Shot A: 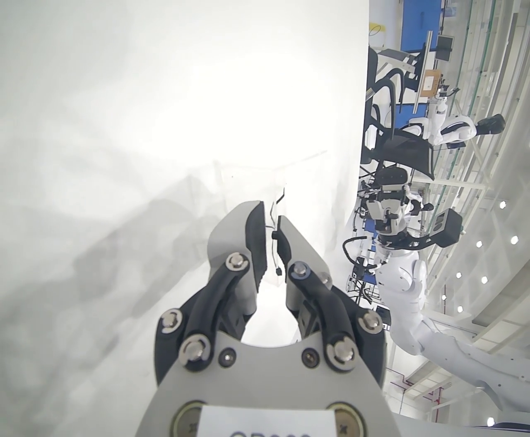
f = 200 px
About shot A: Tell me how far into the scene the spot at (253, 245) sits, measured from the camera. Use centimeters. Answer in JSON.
{"estimate_cm": 10.4}

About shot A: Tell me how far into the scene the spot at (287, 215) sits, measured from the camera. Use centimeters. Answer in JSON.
{"estimate_cm": 23.6}

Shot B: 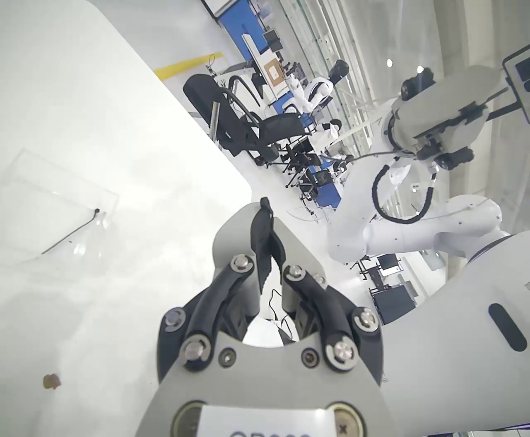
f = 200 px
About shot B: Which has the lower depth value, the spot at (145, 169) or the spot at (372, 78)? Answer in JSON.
{"estimate": "spot at (145, 169)"}

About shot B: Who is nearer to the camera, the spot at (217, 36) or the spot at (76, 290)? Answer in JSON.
{"estimate": "spot at (76, 290)"}

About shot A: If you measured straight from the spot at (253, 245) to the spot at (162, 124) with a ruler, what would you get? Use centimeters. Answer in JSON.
{"estimate_cm": 7.4}

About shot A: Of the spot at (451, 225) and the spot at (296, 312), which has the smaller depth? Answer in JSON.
{"estimate": "spot at (296, 312)"}

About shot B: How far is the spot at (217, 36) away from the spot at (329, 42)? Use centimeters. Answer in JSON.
{"estimate_cm": 266.0}

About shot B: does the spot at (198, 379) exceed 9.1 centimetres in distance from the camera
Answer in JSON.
{"estimate": false}

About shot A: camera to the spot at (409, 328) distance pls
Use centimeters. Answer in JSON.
{"estimate_cm": 51.7}

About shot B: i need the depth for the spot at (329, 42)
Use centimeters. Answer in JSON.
{"estimate_cm": 455.4}

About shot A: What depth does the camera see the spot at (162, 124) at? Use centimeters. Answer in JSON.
{"estimate_cm": 9.3}

